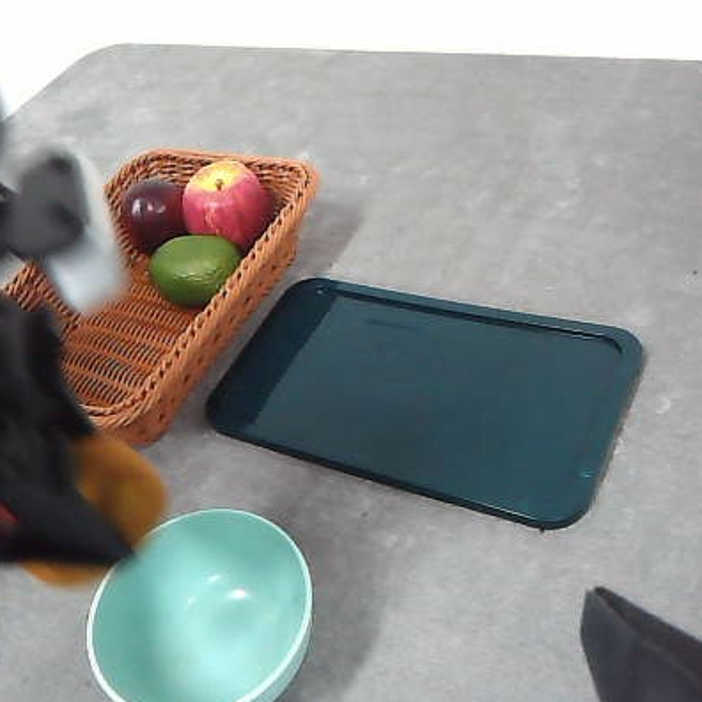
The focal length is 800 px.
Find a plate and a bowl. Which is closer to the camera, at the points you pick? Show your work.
Plate: at (424, 401), depth ≈ 53.5 cm
Bowl: at (201, 612), depth ≈ 46.4 cm
Compare the depths: 46.4 < 53.5
Closer to the camera: bowl
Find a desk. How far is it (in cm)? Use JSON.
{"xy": [699, 213], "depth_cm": 59.6}
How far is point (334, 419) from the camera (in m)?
0.54
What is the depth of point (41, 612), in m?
0.50
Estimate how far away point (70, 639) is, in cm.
48.3
